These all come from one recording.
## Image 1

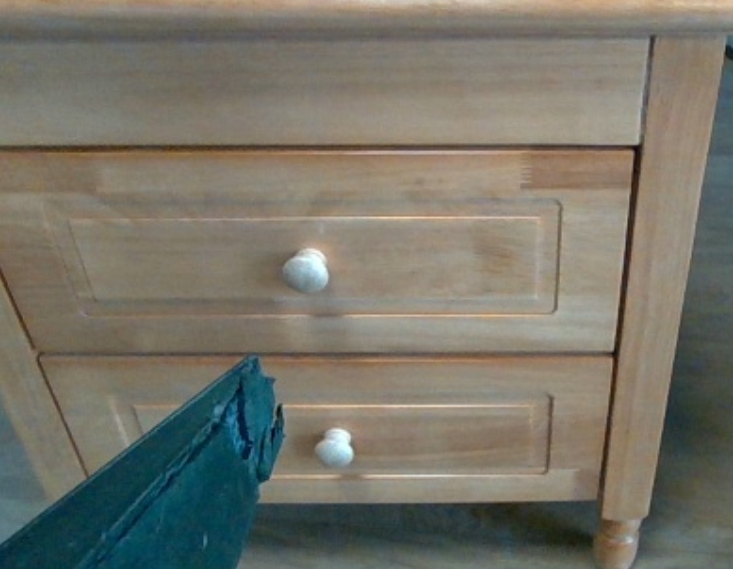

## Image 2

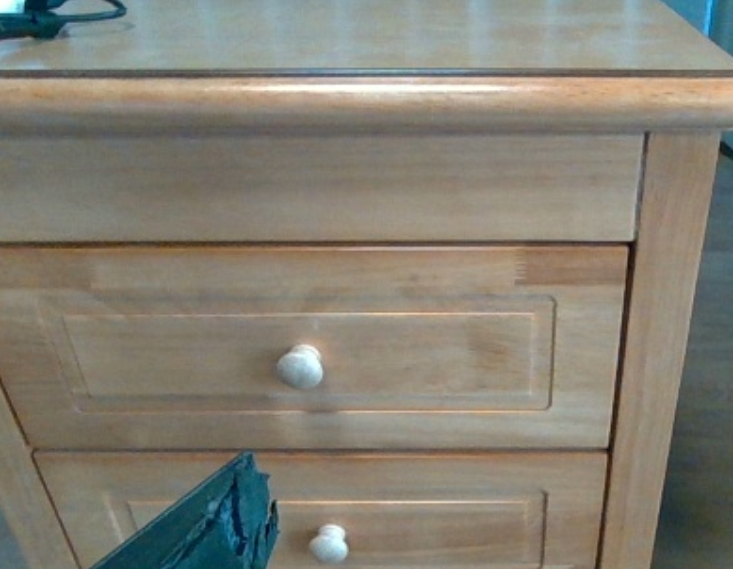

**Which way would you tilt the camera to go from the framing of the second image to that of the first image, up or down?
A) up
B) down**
B

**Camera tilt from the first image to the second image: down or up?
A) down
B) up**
B

